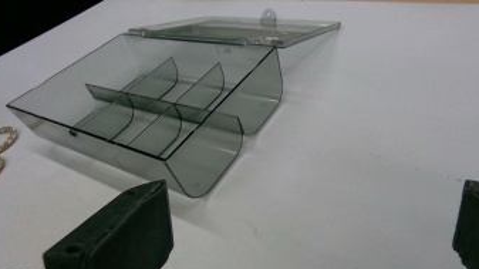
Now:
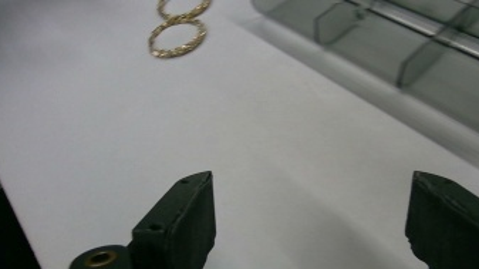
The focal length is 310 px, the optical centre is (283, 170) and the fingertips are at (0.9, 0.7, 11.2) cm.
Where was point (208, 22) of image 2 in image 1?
[9, 155]
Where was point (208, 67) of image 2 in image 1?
out of view
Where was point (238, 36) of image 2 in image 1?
[32, 161]
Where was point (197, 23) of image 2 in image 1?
out of view
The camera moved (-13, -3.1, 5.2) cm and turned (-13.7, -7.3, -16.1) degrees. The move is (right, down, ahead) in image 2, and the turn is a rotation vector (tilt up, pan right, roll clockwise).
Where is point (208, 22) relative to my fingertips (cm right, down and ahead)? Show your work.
Same point in image 1: (9, 155)
Lens distortion: small
Without the rotation = (9, 155) rotated by (13.7, 7.3, 16.1) degrees = (81, 15)
Shift in x = 81 - 208 = -127 px
Pixels from centre = 81 - 283 = -202 px
Depth = (focal length · move right - pixels from centre · move ahead) / shift = (310 · (-13) - (-202) · 5.2) / (-127) = (-4030 - (-1050.4)) / (-127) = -2979.6 / (-127) = 23.5 cm
Right of the camera = (x - centre x) · depth / focal length = (208 - 283) · 23.5 / 310 = -5.7 cm
Down from the camera = (y - centre y) · depth / focal length = (22 - 170) · 23.5 / 310 = -11.2 cm
From the fingertips = (right, down, depth) - fingertips = (-5.7, -11.2, 23.5) - (0.9, 0.7, 11.2) = (-6.6, -11.9, 12.3) cm
Between the fingers? no
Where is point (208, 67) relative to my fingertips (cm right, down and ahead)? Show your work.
Same point in image 1: out of view, so can't triangulate
Depth by eye ≈ 20.4 cm
Right of the camera = (x - centre x) · depth / focal length = (208 - 283) · 20.4 / 310 = -4.9 cm
Down from the camera = (y - centre y) · depth / focal length = (67 - 170) · 20.4 / 310 = -6.8 cm
From the fingertips = (right, down, depth) - fingertips = (-4.9, -6.8, 20.4) - (0.9, 0.7, 11.2) = (-5.8, -7.5, 9.2) cm
Between the fingers? no
